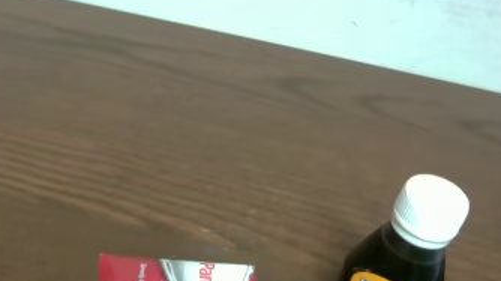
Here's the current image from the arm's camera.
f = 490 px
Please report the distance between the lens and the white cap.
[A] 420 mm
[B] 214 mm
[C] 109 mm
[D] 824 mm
B
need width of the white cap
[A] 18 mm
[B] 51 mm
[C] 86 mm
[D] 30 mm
D
